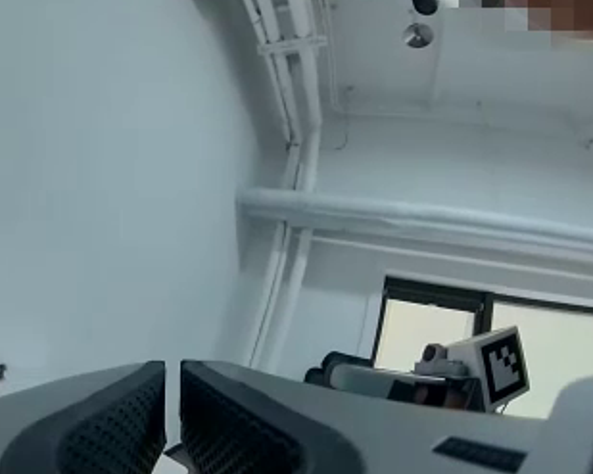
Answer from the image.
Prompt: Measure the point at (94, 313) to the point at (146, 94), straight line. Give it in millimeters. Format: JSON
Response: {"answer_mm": 954}

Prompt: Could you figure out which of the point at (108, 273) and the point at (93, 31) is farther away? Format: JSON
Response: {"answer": "point at (108, 273)"}

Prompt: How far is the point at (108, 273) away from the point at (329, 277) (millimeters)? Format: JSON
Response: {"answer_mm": 1739}

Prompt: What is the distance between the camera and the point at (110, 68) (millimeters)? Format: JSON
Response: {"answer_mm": 801}

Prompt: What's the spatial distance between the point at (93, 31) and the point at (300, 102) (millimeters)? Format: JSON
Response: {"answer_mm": 1780}

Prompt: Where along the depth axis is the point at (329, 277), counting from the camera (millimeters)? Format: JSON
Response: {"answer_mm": 2391}

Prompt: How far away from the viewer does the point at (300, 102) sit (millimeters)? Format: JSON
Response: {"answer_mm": 2286}

